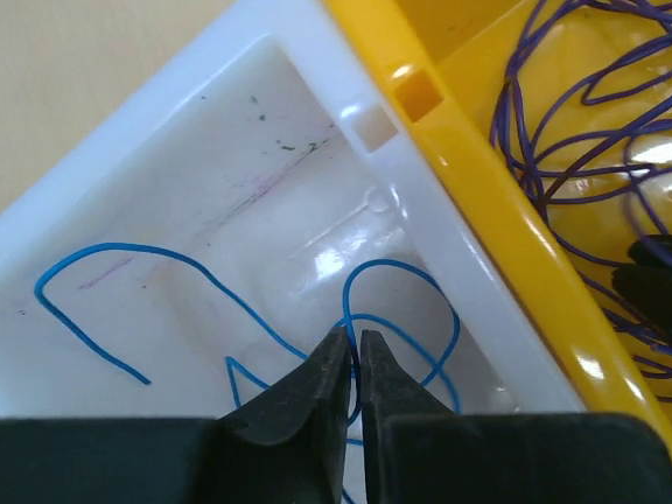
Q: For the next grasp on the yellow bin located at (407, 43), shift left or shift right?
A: right
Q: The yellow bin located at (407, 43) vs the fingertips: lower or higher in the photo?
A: higher
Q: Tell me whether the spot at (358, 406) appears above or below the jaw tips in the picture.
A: below
